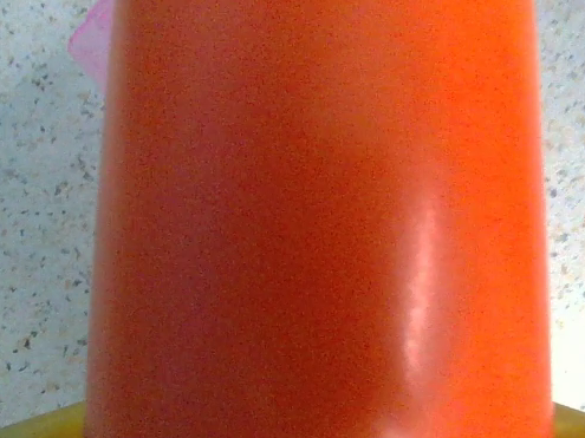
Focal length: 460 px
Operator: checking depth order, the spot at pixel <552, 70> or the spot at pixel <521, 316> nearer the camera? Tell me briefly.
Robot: the spot at pixel <521, 316>
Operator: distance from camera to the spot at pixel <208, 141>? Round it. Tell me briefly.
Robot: It's about 5 cm away.
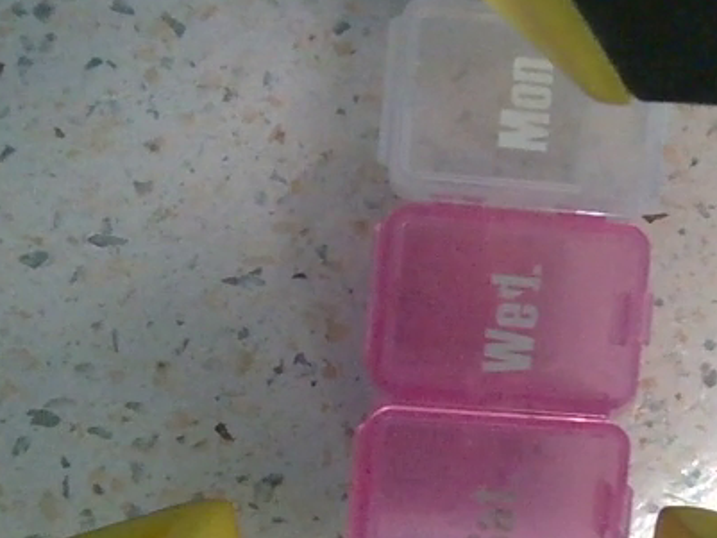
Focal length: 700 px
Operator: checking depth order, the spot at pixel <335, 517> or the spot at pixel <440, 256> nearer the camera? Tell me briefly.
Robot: the spot at pixel <440, 256>
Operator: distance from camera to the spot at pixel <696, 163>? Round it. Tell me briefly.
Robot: It's about 12 cm away.
